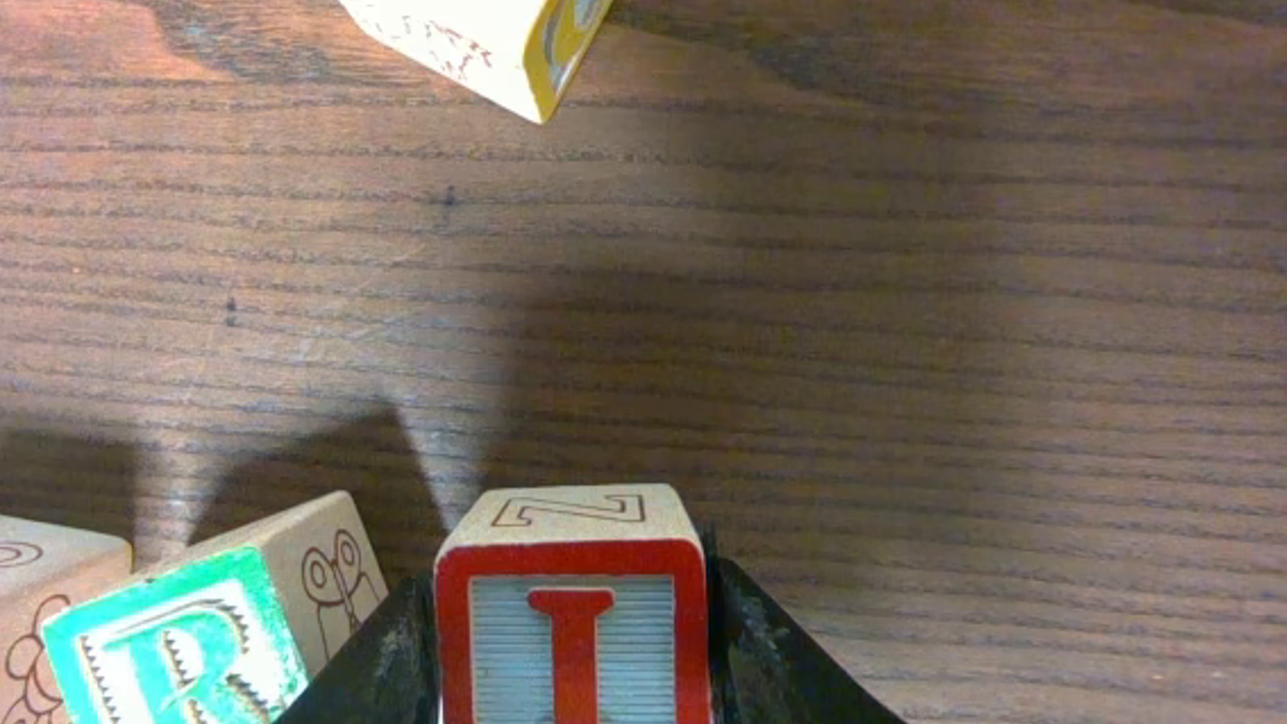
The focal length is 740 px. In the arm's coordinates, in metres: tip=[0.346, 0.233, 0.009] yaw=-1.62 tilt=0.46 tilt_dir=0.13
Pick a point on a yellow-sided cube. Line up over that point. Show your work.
Yellow-sided cube: pixel (493, 21)
Going straight down, the gripper lands at: (552, 636)
Offset right in the picture ≈ -0.006 m
Offset up in the picture ≈ 0.072 m
Picture right, in the arm's axes = (cos(yaw), sin(yaw)) = (cos(-1.62), sin(-1.62)) = (-0.049, -0.999)
Picture up, in the arm's axes = (-sin(yaw), cos(yaw)) = (0.999, -0.049)
Move = offset right · picture right + offset up · picture up = -0.006 · (-0.049, -0.999) + 0.072 · (0.999, -0.049) = (0.072, 0.002) m
Target = tip + move = (0.346, 0.233) + (0.072, 0.002) = (0.418, 0.235) m
Distance to move = √(0.072² + 0.002²) = 0.072 m
Lined up to begin with (within 0.02 m)? 0.072 ≥ 0.02, so no
